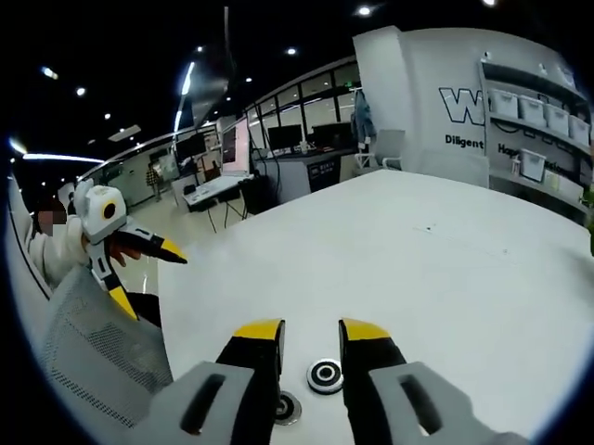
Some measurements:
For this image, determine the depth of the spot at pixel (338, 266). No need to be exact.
approximately 36 cm

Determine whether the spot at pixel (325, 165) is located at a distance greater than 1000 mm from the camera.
yes

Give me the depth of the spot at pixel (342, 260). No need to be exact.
approximately 37 cm

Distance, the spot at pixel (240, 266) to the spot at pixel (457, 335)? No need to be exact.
approximately 41 cm

